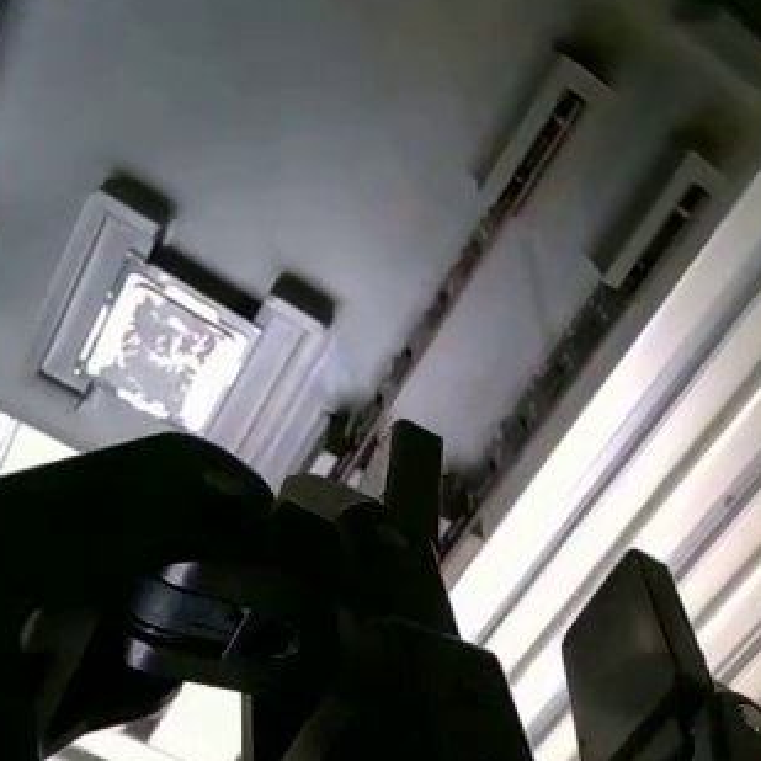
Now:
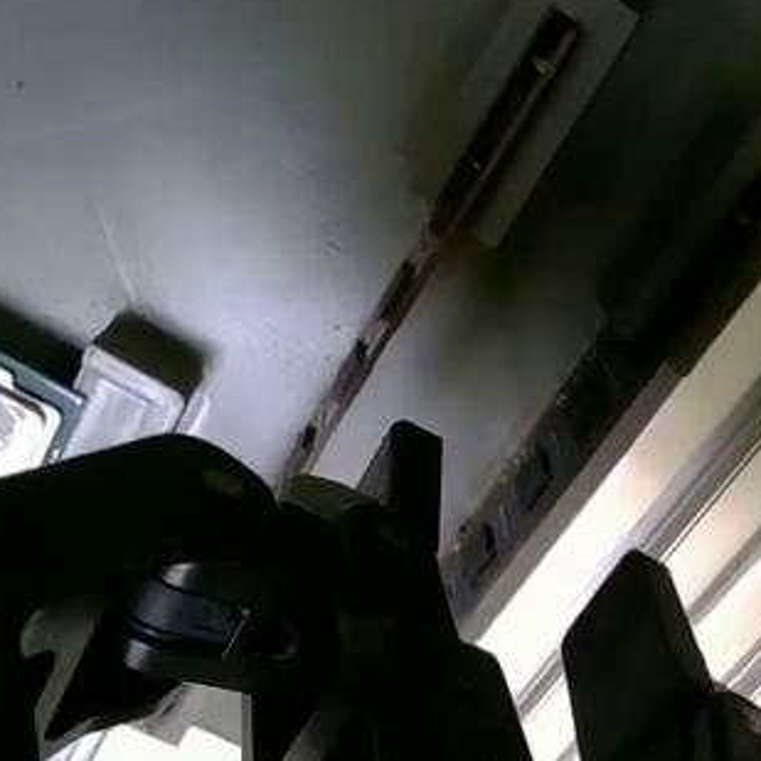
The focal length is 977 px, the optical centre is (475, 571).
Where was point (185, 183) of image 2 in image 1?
[332, 191]
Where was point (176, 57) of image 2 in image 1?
[331, 113]
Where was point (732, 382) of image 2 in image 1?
[686, 323]
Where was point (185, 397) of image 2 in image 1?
[325, 328]
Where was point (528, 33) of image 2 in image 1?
[553, 103]
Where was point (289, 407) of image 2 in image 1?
[392, 336]
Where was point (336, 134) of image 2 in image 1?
[429, 160]
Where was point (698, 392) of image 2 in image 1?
[662, 330]
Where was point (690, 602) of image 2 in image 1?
[661, 480]
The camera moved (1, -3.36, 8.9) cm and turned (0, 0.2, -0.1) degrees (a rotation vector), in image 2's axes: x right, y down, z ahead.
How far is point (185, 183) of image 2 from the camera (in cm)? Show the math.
Same point in image 1: (332, 191)
Lens distortion: small
Corrected for the turn = (332, 191) rotated by (0, -0.2, 0.1) degrees = (329, 191)
Shift in x = 329 − 185 = 144 px
Pixels from centre = 329 − 475 = -146 px
Depth = (focal length × move right − pixels from centre × move ahead) ÷ shift = (977 × 1 − (-146) × 8.9) ÷ 144 = (977 − (-1299.4)) ÷ 144 = 2276.4 ÷ 144 = 15.8 cm
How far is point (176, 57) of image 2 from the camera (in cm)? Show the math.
Same point in image 1: (331, 113)
Lens distortion: small
Corrected for the turn = (331, 113) rotated by (0, -0.2, 0.1) degrees = (328, 113)
Shift in x = 328 − 176 = 152 px
Pixels from centre = 328 − 475 = -147 px
Depth = (focal length × move right − pixels from centre × move ahead) ÷ shift = (977 × 1 − (-147) × 8.9) ÷ 152 = (977 − (-1308.3)) ÷ 152 = 2285.3 ÷ 152 = 15.0 cm
